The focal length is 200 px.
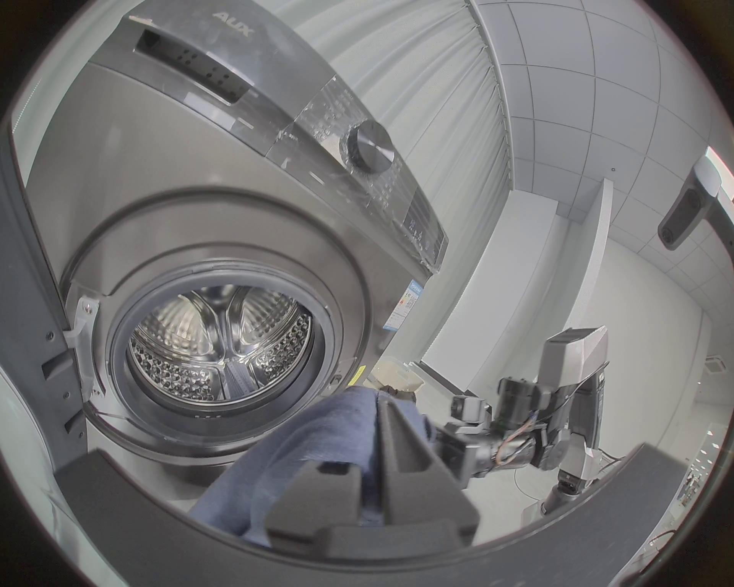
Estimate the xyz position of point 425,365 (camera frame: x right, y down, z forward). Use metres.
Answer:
(0.759, 0.930, 2.391)

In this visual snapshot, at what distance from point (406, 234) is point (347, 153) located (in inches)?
5.83

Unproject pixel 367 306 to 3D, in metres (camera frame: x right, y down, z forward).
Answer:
(0.001, 0.023, 0.327)

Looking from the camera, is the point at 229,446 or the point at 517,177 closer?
the point at 229,446

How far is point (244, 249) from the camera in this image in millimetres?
173

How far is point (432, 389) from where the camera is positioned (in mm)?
1951

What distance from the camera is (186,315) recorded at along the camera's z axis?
37.7cm

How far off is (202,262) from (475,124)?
6.221ft

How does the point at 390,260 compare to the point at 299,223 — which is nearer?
the point at 299,223

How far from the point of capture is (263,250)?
18.7 cm

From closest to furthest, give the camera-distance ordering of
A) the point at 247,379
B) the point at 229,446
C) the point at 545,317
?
the point at 229,446, the point at 247,379, the point at 545,317

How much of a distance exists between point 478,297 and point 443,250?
88.55 inches

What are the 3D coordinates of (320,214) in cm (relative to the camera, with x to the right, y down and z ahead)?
(-4.8, -8.3, 19.7)

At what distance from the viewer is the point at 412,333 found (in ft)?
6.219

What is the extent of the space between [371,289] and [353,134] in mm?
210

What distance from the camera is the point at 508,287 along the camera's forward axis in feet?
6.958

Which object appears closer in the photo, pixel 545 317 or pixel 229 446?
pixel 229 446

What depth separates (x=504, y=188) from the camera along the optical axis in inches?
81.45

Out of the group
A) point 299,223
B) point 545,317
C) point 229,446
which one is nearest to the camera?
point 299,223

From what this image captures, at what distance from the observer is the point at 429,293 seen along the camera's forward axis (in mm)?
1706

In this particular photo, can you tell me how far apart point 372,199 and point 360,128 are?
0.266 feet

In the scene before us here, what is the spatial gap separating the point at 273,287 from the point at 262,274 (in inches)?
0.79

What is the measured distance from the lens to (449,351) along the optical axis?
7.583 ft
